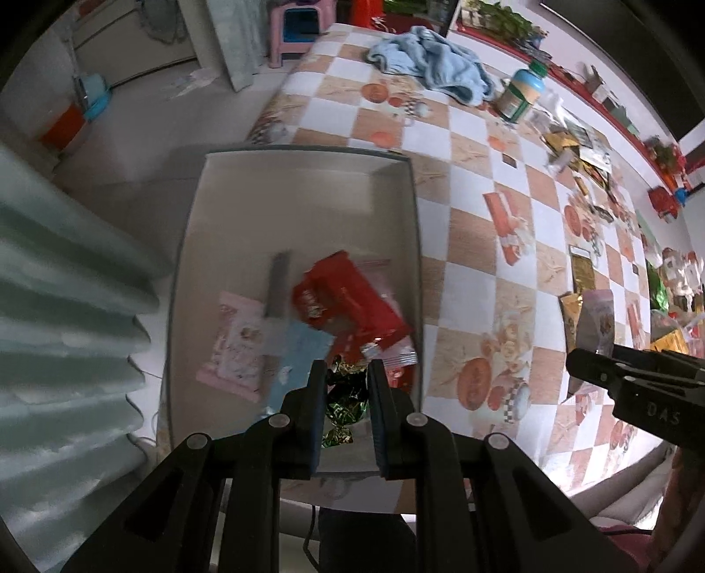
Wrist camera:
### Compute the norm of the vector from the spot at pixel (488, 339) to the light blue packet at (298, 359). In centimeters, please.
About 17.9 centimeters

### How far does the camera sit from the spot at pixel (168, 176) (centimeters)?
About 83.2 centimeters

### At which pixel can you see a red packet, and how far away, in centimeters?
(348, 299), 19.6 centimeters

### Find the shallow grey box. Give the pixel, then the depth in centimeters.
(412, 229), 22.3 centimeters

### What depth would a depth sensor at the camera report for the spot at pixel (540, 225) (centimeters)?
About 26.8 centimeters

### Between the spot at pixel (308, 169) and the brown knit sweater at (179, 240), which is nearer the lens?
Can't see any brown knit sweater

